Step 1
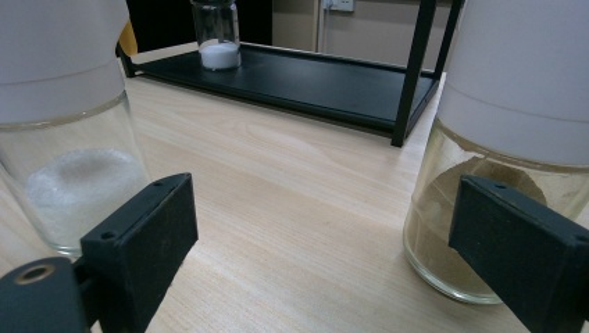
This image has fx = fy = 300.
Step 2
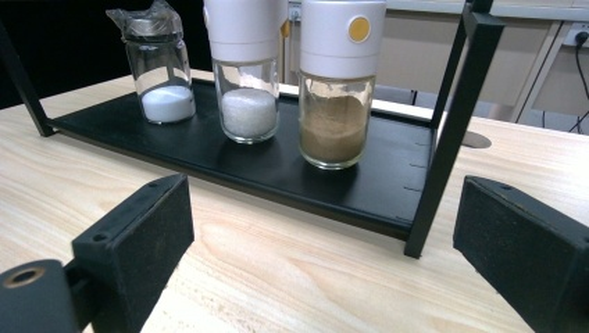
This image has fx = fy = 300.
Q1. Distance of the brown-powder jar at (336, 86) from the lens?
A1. 8.6 in

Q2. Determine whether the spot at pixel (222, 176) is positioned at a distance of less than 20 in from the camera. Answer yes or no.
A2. Yes

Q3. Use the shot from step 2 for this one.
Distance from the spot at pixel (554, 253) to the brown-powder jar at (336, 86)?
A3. 6.9 in

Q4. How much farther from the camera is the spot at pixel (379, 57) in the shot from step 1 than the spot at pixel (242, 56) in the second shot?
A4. 55.2 in

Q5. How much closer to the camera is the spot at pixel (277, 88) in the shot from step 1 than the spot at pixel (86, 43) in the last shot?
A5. 19.4 in

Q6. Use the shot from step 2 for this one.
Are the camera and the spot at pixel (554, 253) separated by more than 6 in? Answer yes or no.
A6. No

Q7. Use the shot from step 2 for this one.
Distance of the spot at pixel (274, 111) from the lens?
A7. 11.6 in

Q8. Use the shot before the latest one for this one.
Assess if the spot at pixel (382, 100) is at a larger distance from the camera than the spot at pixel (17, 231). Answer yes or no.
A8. Yes

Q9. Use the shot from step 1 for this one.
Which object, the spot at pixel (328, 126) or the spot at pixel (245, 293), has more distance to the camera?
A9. The spot at pixel (328, 126)

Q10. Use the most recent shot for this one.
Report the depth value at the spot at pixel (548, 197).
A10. 10.2 in

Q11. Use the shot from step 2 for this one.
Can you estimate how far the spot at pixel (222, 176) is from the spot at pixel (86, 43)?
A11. 35.4 in

